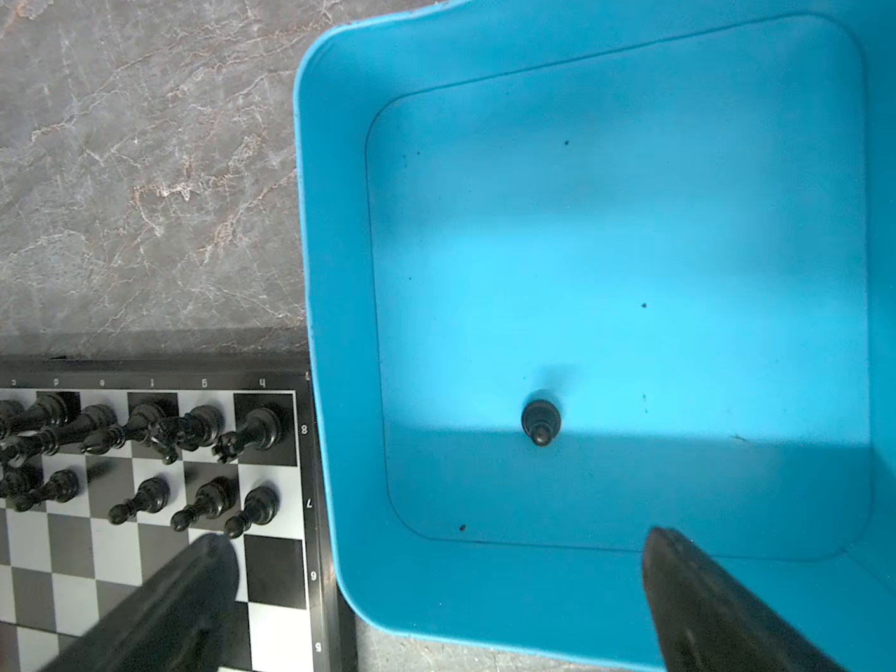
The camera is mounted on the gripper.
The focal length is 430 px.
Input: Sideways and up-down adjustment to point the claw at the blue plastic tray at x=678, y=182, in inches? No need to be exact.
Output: Right: 4 inches, up: 2 inches
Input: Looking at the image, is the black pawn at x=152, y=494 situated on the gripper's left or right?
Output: Left
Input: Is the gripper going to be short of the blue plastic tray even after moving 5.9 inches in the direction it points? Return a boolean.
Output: False
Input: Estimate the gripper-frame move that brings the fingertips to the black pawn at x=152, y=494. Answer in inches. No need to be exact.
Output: Left: 5 inches, down: 3 inches, forward: 3 inches
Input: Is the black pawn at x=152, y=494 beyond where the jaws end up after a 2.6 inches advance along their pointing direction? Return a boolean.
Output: True
